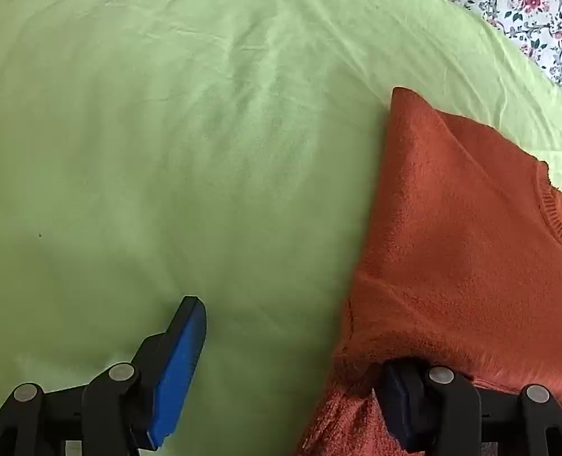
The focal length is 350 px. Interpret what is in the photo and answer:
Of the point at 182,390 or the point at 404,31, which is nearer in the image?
the point at 182,390

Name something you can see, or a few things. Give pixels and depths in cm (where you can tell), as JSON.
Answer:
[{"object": "green sheet", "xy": [91, 149], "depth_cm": 14.2}, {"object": "rust sweater", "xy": [484, 245]}]

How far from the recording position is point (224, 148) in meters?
0.167

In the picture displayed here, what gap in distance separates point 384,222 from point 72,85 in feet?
0.593

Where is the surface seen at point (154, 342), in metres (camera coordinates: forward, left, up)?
(0.092, 0.037, -0.033)

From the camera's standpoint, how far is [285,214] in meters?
0.159

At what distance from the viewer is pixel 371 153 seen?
20.3cm

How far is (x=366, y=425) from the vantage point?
107 millimetres

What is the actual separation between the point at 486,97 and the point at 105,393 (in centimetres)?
38.6

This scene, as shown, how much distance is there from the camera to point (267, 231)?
15.1 cm

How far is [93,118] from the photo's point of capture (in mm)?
151

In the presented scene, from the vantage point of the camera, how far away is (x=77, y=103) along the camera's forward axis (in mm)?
152

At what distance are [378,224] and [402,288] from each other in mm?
38

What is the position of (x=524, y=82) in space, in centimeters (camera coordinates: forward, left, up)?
(34.3, -31.8, 18.7)

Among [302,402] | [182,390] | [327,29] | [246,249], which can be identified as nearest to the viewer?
[182,390]

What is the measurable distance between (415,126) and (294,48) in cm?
10.8

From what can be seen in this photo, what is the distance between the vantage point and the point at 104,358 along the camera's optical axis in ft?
0.341

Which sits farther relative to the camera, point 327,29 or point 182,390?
point 327,29
